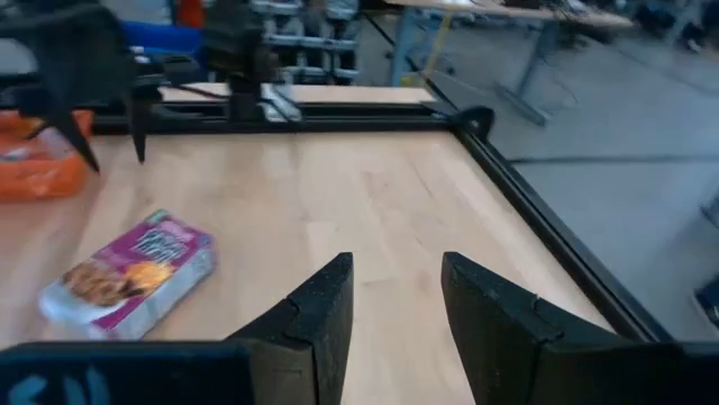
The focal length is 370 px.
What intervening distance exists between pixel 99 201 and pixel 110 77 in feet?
0.68

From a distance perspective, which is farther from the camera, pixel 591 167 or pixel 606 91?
pixel 606 91

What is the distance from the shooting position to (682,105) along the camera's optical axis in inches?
130.23

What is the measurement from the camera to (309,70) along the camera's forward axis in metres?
2.13

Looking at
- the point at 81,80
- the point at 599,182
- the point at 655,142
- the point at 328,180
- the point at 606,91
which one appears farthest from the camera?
the point at 606,91

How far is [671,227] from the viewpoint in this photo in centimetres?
192.5

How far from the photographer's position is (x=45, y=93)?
29.3cm

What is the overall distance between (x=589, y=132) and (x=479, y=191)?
106.29 inches

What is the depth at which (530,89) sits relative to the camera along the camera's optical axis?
2918mm

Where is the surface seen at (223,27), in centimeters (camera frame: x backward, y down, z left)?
(-46.8, -22.8, 18.0)

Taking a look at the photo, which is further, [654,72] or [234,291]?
[654,72]

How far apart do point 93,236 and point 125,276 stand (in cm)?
11.9

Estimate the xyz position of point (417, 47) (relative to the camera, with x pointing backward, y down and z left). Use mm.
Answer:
(-3256, -1401, -500)

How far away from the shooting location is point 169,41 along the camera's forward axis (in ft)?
6.56

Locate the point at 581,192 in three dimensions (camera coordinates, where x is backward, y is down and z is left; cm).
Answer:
(-206.4, -6.4, -125.5)

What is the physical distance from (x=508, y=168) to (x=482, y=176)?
45mm

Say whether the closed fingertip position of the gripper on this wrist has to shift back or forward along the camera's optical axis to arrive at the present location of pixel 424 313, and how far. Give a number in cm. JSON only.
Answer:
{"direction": "forward", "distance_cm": 25.6}

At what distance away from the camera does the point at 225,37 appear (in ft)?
1.55

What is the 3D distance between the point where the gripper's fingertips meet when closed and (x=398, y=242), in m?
0.33

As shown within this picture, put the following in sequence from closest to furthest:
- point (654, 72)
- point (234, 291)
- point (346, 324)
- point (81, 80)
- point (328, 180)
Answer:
point (346, 324), point (81, 80), point (234, 291), point (328, 180), point (654, 72)

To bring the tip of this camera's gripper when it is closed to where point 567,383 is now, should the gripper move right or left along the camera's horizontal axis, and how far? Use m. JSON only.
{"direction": "right", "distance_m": 0.019}

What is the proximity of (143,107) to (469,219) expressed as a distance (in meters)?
0.40

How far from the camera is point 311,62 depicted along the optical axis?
2109 mm

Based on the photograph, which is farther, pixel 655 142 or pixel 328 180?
pixel 655 142

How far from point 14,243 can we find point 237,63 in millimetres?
322

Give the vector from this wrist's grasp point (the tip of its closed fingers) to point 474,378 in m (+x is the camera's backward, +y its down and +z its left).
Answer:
(0.026, 0.022, -0.015)

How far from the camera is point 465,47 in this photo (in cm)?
391.9
